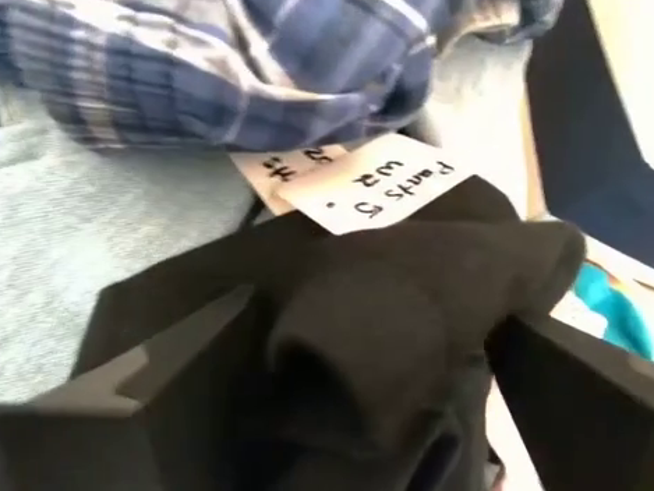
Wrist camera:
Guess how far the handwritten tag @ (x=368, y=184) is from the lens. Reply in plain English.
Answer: From the viewpoint of this photo, the handwritten tag @ (x=368, y=184) is 12.2 centimeters away.
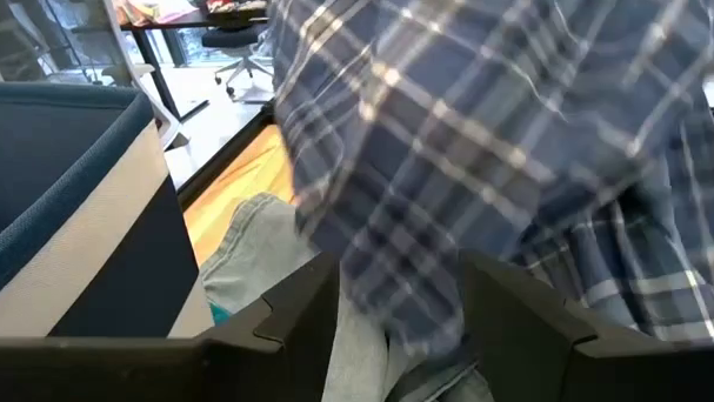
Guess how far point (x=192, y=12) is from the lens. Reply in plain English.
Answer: From the viewpoint of this photo, point (x=192, y=12) is 218.8 centimeters away.
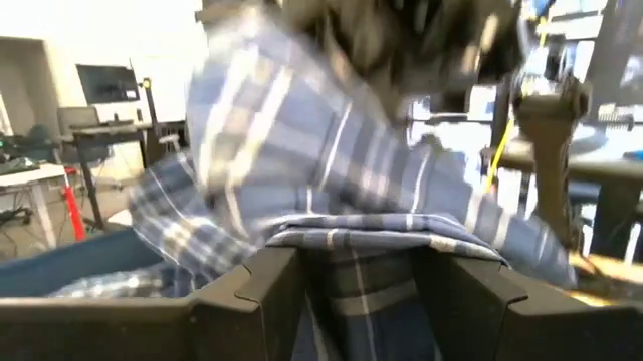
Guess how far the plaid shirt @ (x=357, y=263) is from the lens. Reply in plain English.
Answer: From the viewpoint of this photo, the plaid shirt @ (x=357, y=263) is 9.4 centimeters away.
